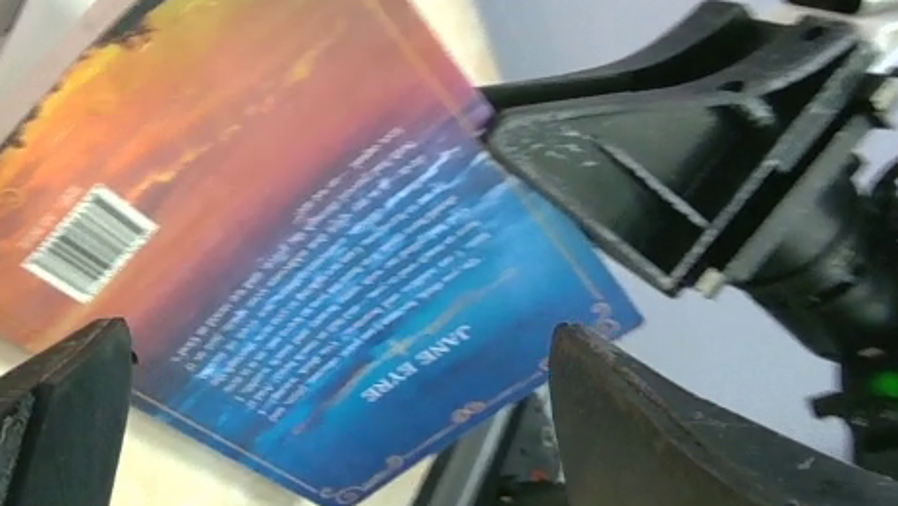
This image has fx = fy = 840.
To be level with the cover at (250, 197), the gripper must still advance 8.7 centimetres.
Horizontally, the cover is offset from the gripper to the left.
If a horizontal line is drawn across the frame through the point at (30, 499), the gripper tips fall above it.
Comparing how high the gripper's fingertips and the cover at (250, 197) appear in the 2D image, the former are lower.
